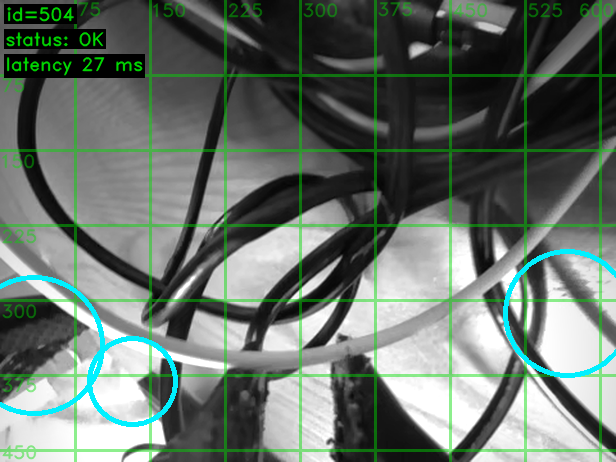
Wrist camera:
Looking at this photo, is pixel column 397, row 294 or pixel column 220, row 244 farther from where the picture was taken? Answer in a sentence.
Of pixel column 397, row 294 and pixel column 220, row 244, the camera is farther from pixel column 397, row 294.

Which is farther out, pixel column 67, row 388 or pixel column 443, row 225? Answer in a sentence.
Of the pair pixel column 67, row 388 and pixel column 443, row 225, the one farther out is pixel column 67, row 388.

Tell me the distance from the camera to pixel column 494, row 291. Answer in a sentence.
In this image, the depth of pixel column 494, row 291 is roughly 4 in.

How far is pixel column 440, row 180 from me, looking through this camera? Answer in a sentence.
Measured from the camera, pixel column 440, row 180 is 3 in away.

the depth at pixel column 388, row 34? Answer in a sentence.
From the look of it, pixel column 388, row 34 is 3 in from the camera.

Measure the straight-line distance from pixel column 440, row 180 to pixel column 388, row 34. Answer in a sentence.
In the real scene, pixel column 440, row 180 and pixel column 388, row 34 are separated by 1 in, point to point.

